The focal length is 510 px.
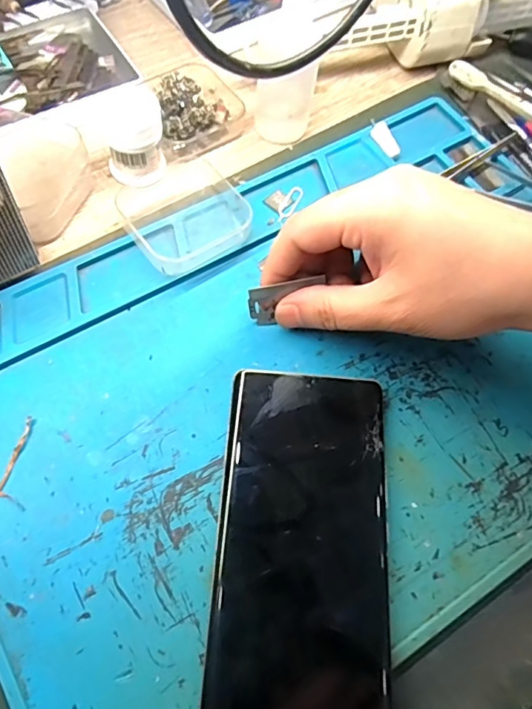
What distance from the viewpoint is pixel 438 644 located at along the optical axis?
0.21m

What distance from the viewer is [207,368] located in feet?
0.85

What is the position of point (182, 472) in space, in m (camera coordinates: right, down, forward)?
(-0.039, 0.055, 0.232)

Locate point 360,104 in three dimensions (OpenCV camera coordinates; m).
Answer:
(0.065, -0.172, 0.369)

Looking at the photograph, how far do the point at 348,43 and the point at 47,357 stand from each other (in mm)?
286

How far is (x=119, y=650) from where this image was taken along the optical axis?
19.4 centimetres

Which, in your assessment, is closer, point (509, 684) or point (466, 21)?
point (509, 684)

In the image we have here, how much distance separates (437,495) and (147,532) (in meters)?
0.13

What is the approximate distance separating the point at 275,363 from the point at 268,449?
0.05m

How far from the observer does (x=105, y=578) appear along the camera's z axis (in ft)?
0.68

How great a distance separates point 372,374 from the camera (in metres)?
0.27

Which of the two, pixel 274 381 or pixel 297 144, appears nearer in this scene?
pixel 274 381

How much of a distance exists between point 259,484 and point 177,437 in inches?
1.83

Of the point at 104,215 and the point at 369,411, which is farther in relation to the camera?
the point at 104,215

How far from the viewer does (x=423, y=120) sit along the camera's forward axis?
1.165 feet

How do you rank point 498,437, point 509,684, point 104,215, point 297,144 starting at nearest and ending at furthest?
point 509,684, point 498,437, point 104,215, point 297,144

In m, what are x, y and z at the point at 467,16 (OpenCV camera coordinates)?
(0.133, -0.223, 0.363)

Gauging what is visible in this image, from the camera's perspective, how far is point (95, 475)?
227 millimetres

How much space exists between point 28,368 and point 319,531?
0.533 ft

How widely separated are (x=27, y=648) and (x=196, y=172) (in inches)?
10.63

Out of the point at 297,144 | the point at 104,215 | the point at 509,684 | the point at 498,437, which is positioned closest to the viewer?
the point at 509,684

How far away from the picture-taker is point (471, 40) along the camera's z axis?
1.256 feet

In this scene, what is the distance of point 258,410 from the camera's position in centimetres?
24.1
